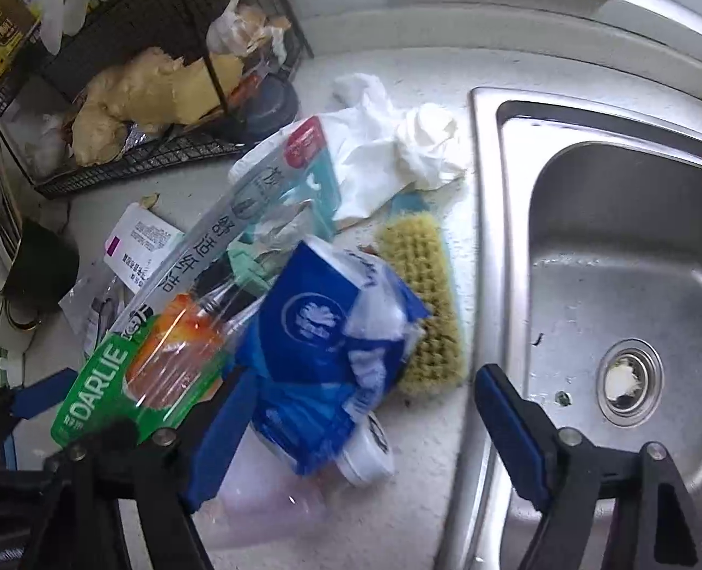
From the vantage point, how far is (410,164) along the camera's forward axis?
181 mm

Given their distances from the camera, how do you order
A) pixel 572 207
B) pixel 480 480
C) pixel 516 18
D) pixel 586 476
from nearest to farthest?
pixel 586 476, pixel 480 480, pixel 516 18, pixel 572 207

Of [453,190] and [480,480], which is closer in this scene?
[480,480]

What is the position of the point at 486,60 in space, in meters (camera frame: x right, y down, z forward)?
(0.118, -0.199, 0.228)

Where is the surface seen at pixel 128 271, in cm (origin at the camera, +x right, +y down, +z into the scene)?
(-17.1, -1.0, 21.5)

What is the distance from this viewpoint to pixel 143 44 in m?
0.174

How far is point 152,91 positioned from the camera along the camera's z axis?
18.8 centimetres

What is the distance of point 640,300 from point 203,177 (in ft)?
1.619

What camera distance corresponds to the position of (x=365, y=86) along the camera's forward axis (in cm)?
21.5

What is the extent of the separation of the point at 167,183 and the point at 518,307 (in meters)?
0.300

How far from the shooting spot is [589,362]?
11.68 inches

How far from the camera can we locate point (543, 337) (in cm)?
31.7

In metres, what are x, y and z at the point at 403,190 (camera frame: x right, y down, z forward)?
(0.031, -0.057, 0.195)

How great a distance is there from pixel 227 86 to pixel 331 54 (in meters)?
0.133

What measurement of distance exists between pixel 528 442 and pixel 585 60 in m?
0.339

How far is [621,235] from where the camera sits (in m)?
0.274

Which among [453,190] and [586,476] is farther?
[453,190]

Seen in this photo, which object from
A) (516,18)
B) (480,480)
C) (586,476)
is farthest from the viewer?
(516,18)

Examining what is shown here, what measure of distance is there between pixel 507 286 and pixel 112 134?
1.027ft

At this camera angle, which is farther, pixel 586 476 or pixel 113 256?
pixel 113 256

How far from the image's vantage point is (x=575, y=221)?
0.276 m

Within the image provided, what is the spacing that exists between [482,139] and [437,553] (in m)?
0.261

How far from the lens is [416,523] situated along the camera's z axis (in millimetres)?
143
